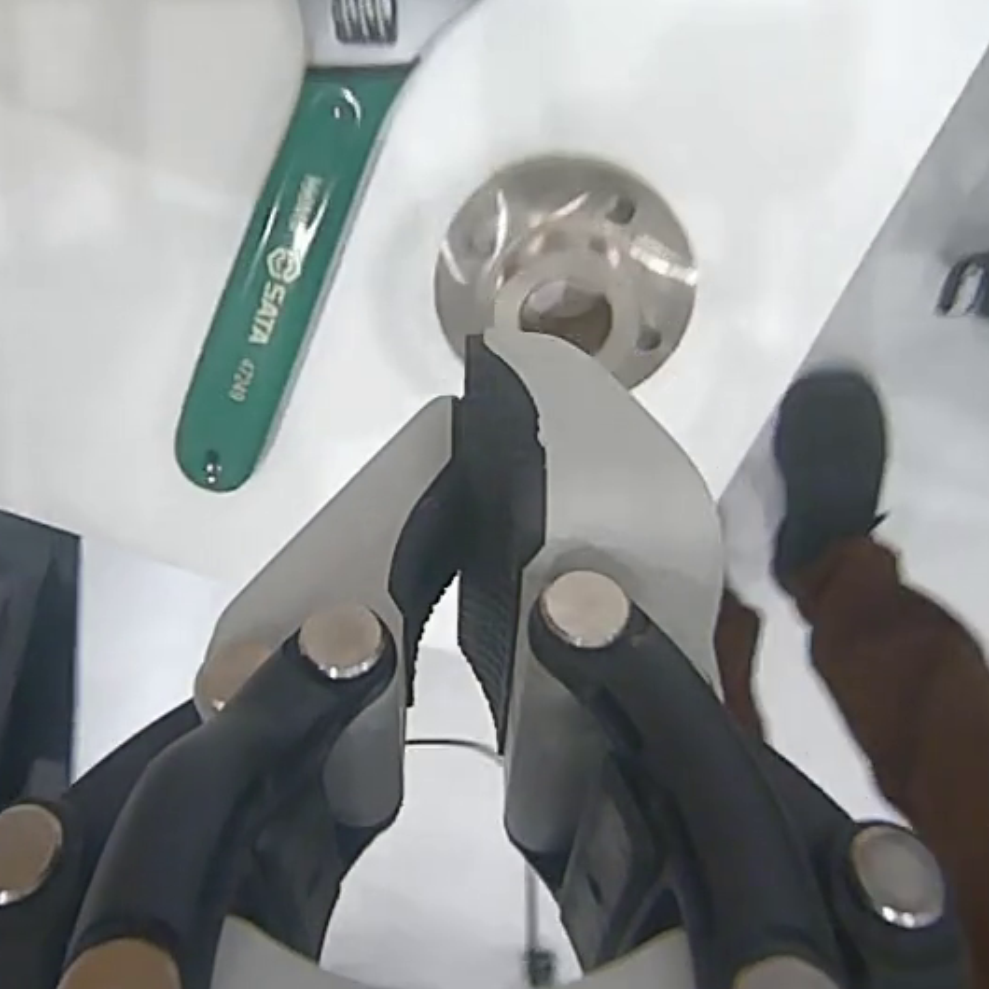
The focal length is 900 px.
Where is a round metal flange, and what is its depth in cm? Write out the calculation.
Location: (566, 277)
Opposite edges: (444, 235), (695, 291)
Size in the image = √((695 - 444)² + (291 - 235)²) = 257 px
Actual size ≈ 5.5 cm
Distance from the camera = focal length × actual size / size in the image = 900 × 5.5 / 257 = 19.3 cm
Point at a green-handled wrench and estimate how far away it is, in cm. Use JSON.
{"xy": [334, 142], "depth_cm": 18.2}
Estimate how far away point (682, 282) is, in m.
0.190
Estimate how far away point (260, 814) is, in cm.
7.2
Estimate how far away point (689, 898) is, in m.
0.066
